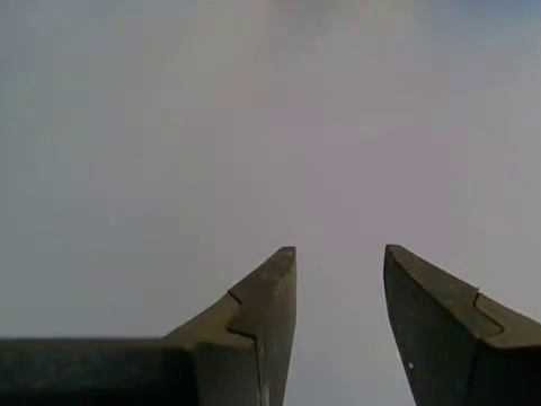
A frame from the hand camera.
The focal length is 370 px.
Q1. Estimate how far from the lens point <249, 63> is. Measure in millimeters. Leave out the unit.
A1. 343

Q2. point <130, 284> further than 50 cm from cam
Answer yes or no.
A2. no

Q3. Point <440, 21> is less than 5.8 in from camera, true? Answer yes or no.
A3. no

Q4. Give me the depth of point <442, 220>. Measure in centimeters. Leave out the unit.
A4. 25.4

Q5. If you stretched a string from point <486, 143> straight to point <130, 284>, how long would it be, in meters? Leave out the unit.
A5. 0.288

